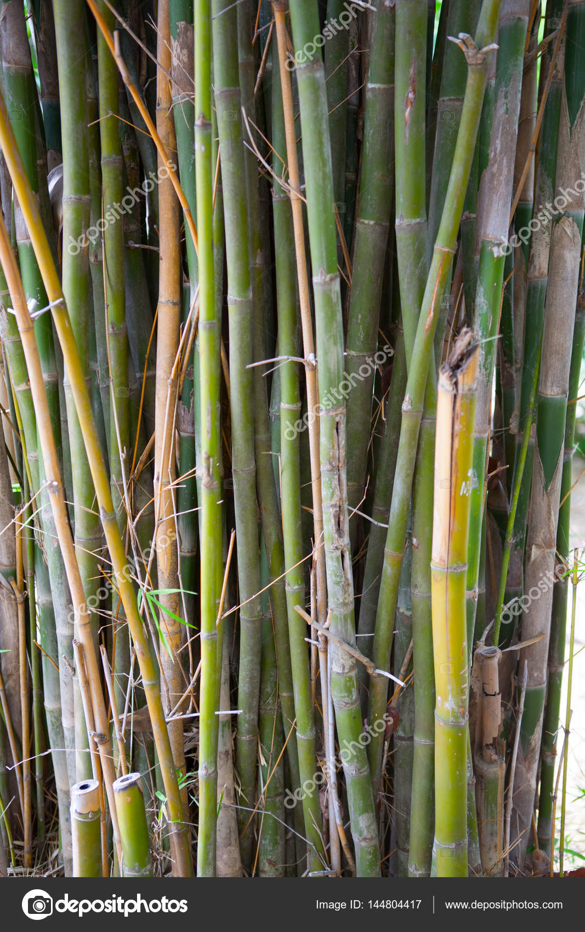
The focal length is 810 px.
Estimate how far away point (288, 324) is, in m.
1.734
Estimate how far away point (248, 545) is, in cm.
181.3
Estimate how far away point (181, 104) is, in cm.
170.0
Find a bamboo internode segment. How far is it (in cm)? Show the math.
Pixel: (454, 601)
Endpoints: (446, 873), (465, 329)
Span in pixels = sqrt((465 - 446)^2 + (873 - 329)^2) = 544 px
Actual span ≈ 95.0 cm
Distance = focal length * actual span / span in pixels = 810 * 95.0 / 544 = 141.5 cm
